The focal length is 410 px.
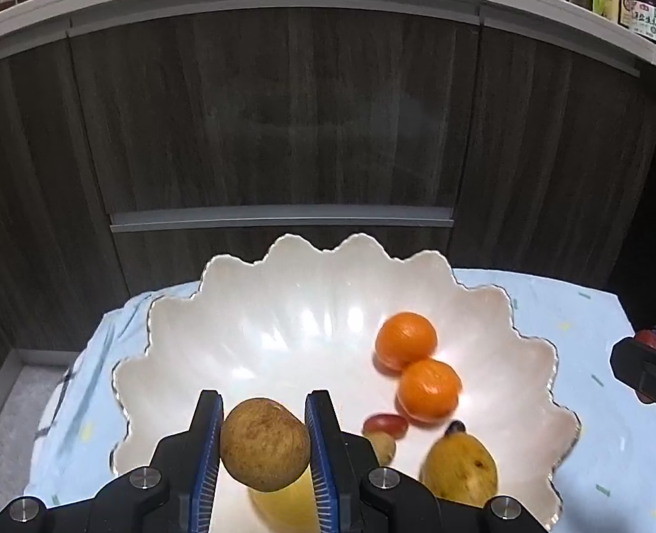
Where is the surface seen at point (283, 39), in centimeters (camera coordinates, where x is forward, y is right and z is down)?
(48.3, -4.8, -30.5)

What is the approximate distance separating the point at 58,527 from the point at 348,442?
6.6cm

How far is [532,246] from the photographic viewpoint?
715mm

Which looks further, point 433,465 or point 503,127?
point 503,127

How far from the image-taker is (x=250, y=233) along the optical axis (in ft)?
2.125

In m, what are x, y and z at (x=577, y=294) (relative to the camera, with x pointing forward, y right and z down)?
(0.393, 0.282, 0.025)

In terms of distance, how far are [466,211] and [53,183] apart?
694 millimetres

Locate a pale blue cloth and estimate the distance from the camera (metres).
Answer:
[592, 379], 0.308 metres

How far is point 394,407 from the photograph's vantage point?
277 millimetres

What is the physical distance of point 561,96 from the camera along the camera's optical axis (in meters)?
0.545

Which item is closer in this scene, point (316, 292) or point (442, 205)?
point (316, 292)

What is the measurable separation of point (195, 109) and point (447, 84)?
363 mm

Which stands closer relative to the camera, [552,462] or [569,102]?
[552,462]

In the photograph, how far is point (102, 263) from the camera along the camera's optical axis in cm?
65.1

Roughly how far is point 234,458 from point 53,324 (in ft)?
2.780

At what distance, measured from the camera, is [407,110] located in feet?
1.830

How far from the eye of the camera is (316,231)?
65.5 centimetres

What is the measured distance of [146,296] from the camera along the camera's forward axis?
359 mm
